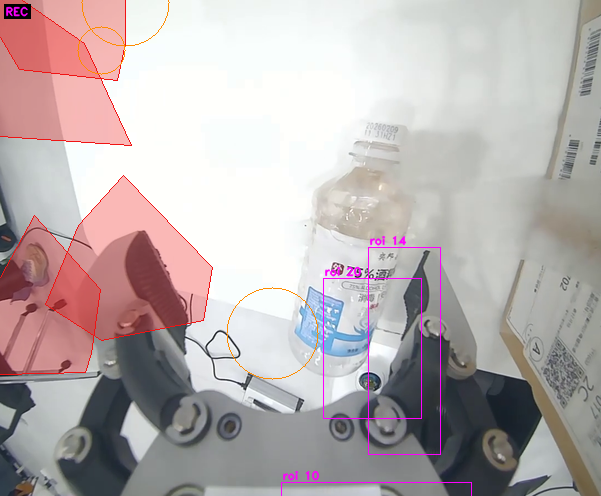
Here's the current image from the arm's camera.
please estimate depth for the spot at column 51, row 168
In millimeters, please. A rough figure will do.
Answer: ~1095 mm.
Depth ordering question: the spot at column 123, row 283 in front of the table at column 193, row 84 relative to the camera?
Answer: Yes.
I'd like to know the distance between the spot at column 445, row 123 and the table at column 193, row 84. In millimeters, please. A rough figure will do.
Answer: ~192 mm.
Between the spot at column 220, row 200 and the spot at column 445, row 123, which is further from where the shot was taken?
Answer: The spot at column 220, row 200.
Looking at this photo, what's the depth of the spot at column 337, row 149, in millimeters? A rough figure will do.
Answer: ~195 mm.
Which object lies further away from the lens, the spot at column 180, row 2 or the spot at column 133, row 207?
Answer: The spot at column 133, row 207.
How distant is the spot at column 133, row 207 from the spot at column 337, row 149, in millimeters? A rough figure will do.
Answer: ~222 mm.
